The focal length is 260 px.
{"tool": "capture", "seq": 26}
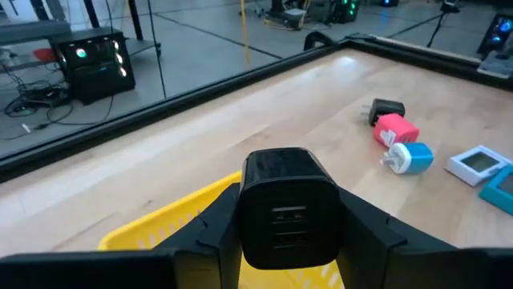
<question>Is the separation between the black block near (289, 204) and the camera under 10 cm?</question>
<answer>yep</answer>
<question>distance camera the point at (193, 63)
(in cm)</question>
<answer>272.8 cm</answer>
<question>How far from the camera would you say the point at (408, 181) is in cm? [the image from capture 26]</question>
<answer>28.3 cm</answer>
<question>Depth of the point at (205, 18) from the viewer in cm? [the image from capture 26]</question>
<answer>433.8 cm</answer>
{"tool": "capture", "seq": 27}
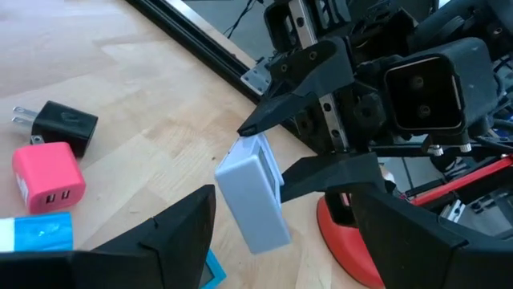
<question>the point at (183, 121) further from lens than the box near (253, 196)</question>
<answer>yep</answer>
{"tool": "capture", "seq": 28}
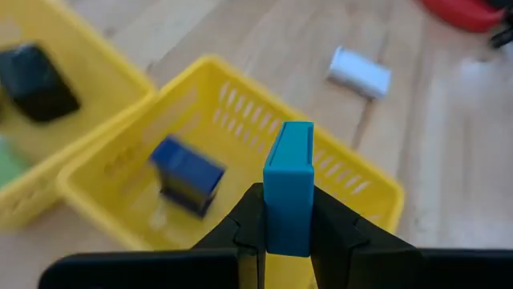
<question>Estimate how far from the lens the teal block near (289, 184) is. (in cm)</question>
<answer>8.1 cm</answer>
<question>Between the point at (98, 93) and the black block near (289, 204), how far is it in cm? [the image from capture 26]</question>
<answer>244.5 cm</answer>
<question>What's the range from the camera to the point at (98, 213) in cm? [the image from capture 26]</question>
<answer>23.7 cm</answer>
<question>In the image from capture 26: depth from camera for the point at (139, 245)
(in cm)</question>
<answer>16.7 cm</answer>
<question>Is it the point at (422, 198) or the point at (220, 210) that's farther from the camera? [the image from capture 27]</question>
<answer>the point at (422, 198)</answer>
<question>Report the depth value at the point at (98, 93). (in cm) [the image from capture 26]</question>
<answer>209.8 cm</answer>
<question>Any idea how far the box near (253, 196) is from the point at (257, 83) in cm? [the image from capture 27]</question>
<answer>41.3 cm</answer>
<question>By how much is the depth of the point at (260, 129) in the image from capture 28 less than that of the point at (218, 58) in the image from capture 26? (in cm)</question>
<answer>267.4 cm</answer>
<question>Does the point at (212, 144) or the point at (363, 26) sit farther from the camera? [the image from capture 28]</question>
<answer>the point at (363, 26)</answer>
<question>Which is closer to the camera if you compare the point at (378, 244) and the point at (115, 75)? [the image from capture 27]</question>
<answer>the point at (378, 244)</answer>
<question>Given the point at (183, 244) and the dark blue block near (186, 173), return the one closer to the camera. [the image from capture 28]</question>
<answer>the dark blue block near (186, 173)</answer>
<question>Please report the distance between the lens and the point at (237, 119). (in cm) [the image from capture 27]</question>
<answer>41.3 cm</answer>
